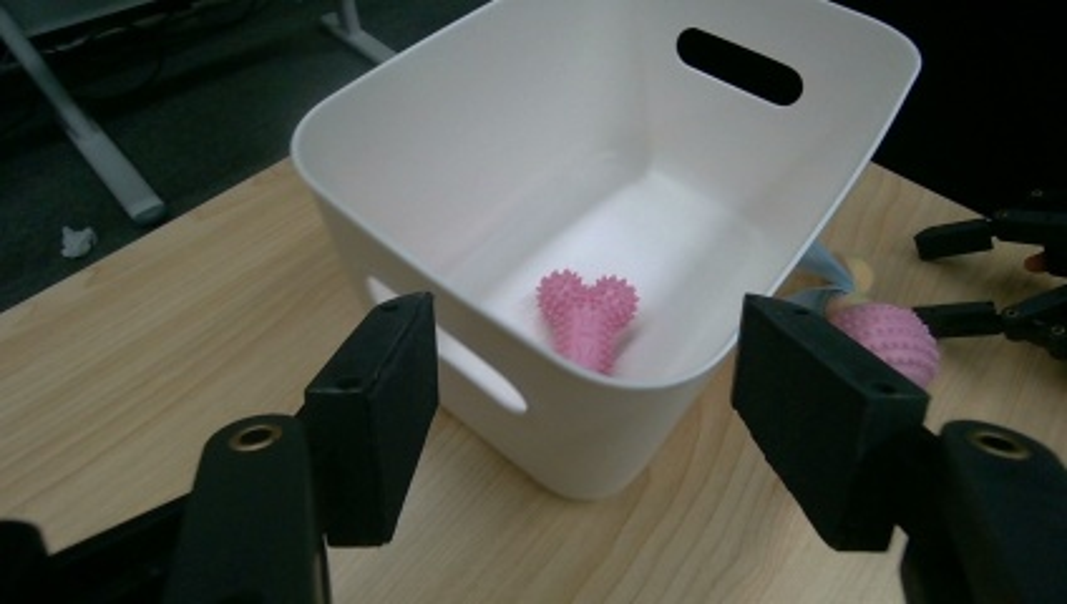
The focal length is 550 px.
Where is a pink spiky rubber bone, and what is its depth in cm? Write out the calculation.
Pixel: (587, 310)
Endpoints: (539, 301), (620, 329)
Size in the image = √((620 - 539)² + (329 - 301)²) = 86 px
Real size ≈ 4.8 cm
Depth = focal length · real size / size in the image = 550 · 4.8 / 86 = 30.7 cm
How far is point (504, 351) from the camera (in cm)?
17.1
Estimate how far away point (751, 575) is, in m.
0.260
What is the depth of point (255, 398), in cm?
29.9
